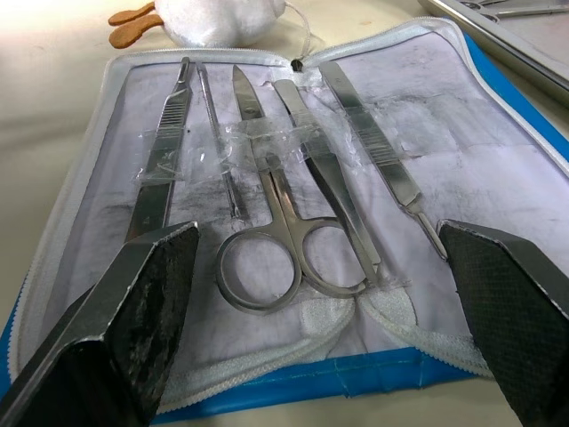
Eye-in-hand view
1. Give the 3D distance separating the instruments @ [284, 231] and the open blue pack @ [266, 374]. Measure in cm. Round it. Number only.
4
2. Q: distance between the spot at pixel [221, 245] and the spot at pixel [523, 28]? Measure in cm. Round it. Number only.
21
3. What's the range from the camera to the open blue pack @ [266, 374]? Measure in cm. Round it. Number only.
8
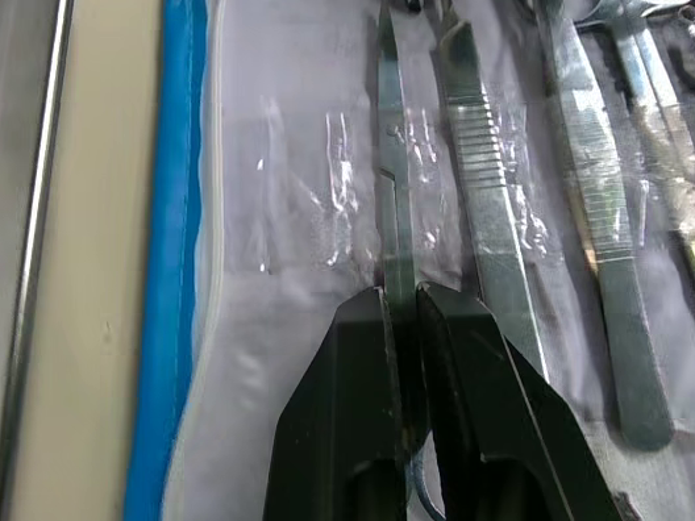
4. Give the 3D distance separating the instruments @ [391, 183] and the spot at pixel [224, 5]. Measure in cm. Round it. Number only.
7
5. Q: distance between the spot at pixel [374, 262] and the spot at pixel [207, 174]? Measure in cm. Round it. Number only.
4
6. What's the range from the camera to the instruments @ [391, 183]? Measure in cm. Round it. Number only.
11
